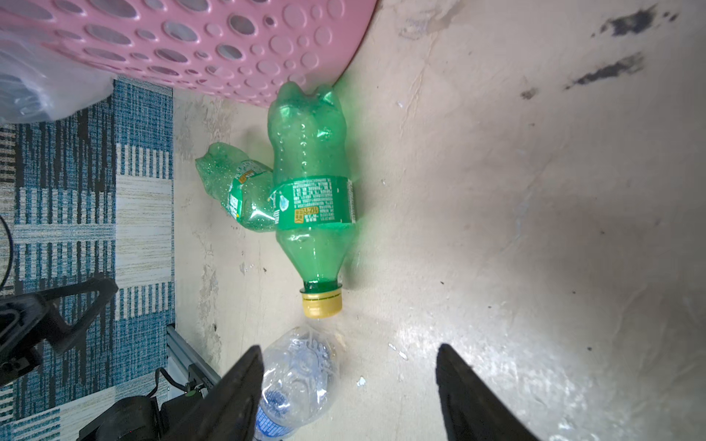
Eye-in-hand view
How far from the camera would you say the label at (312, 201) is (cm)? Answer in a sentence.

Measured from the camera, the label at (312, 201) is 16.7 cm away.

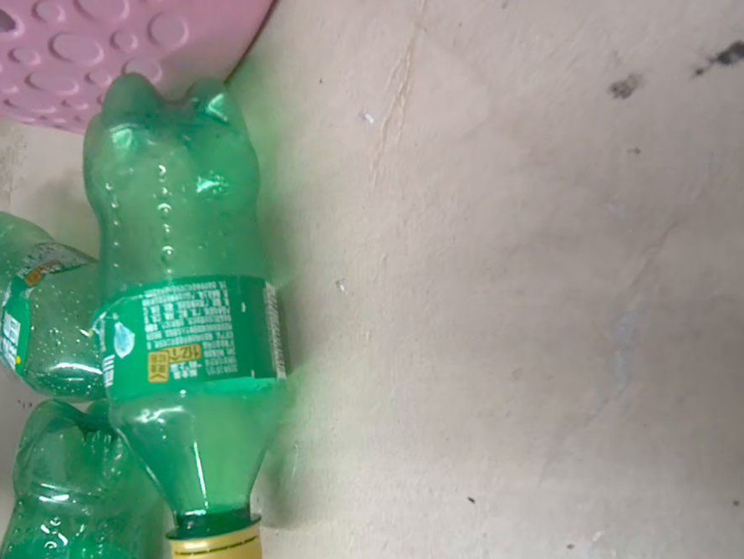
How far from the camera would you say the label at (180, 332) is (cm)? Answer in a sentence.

Measured from the camera, the label at (180, 332) is 17.3 cm away.

